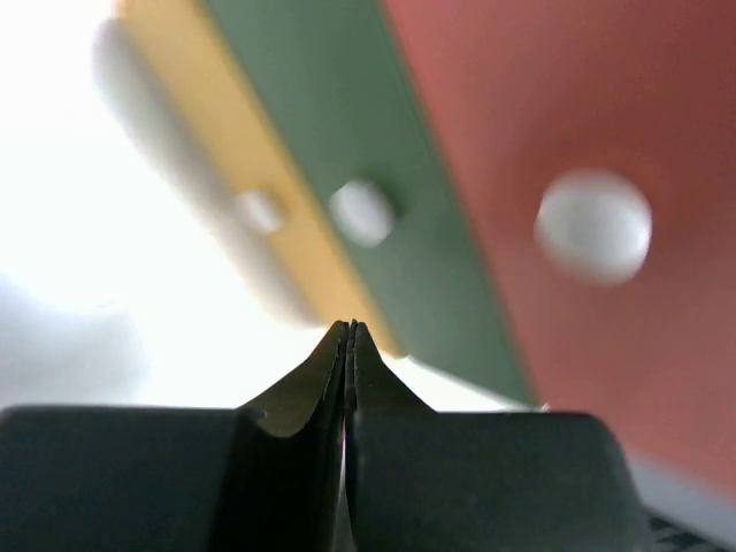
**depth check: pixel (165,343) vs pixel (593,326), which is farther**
Pixel (165,343), it's more distant.

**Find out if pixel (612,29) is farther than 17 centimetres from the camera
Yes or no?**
no

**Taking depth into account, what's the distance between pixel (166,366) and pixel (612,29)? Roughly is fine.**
Best guess: 22 centimetres.

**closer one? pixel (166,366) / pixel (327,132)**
Pixel (327,132), by the look of it.

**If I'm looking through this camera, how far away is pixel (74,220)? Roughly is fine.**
That's 19 centimetres.

